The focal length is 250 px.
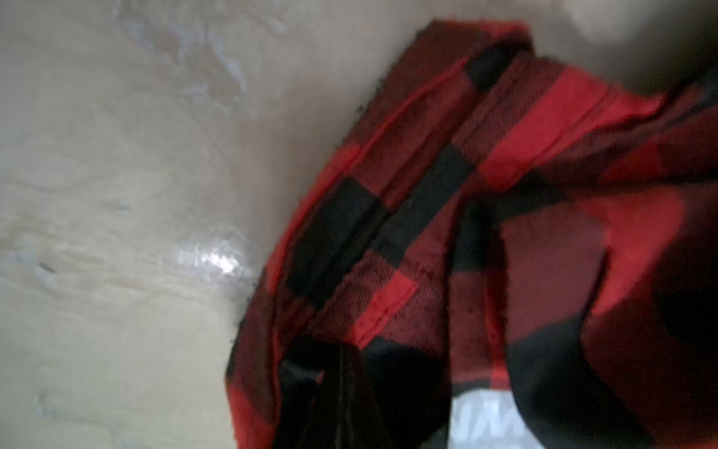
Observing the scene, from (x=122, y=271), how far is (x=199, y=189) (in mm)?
41

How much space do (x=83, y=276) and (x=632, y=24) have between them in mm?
198

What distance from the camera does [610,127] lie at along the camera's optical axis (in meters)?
0.072

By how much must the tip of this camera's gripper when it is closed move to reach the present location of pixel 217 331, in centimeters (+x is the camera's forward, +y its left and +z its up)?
(0.6, 5.0, 0.8)

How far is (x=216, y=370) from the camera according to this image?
0.107 meters

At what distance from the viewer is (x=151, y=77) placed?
7.0cm

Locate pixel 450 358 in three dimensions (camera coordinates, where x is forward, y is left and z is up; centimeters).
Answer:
(8.7, -3.7, -4.6)

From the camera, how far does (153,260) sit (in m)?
0.088

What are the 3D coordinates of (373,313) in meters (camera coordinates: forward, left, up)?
(0.085, -0.010, -0.031)

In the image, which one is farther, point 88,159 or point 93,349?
point 93,349

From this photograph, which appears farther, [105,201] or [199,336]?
[199,336]

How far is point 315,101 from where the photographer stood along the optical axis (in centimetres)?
7.7

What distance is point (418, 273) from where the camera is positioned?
8.4cm

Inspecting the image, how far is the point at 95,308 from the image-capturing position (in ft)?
0.300

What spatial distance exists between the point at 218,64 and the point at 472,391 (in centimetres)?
12.9

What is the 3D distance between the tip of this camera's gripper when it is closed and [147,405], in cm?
9.0

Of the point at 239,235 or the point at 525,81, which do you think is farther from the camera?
the point at 239,235

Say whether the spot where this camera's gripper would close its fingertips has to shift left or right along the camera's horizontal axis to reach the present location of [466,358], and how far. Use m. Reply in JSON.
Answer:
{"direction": "right", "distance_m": 0.043}

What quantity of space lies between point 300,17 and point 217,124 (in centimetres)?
3.8

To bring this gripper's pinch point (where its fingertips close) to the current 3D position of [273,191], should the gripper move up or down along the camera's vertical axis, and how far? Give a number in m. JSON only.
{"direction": "up", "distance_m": 0.059}

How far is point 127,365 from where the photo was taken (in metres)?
0.101

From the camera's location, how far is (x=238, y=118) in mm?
76

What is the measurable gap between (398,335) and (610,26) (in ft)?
0.382

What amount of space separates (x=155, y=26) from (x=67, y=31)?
0.022 metres

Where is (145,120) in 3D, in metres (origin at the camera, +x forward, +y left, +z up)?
(0.074, 0.059, 0.027)
